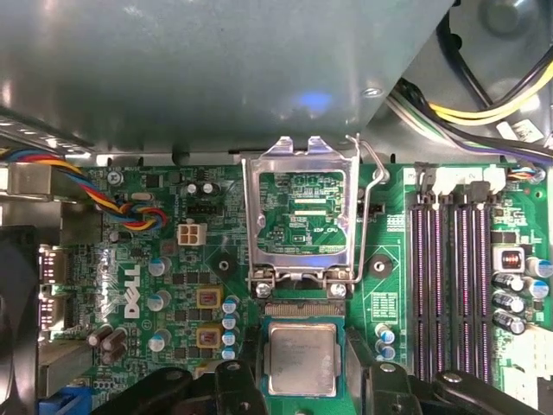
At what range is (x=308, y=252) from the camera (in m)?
0.165

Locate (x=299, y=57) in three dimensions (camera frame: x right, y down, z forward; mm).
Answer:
(6, -36, 79)

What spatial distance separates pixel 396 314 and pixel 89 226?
0.504 feet

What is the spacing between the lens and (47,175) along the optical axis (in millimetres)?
145

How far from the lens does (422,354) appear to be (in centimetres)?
15.7

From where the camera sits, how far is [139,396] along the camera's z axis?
0.093m

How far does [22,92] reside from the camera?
100 mm

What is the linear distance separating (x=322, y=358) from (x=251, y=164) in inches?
3.62

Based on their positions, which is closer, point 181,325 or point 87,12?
point 87,12

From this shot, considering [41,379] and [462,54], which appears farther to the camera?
[462,54]

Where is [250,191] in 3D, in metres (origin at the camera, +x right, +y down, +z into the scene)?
(-0.010, -0.010, 0.146)

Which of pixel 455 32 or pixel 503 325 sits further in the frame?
pixel 455 32

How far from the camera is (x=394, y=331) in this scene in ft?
0.531

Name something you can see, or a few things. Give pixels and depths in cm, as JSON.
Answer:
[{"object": "grey metal box", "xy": [217, 70], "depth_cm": 8.6}, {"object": "raised metal load plate", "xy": [298, 208], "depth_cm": 16.6}, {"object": "cpu", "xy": [301, 356], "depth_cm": 15.4}]

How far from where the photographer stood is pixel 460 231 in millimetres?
157

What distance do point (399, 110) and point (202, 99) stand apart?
9.4 cm

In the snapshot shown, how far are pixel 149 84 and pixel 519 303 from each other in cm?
17.0

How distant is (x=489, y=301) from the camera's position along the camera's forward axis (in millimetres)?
156
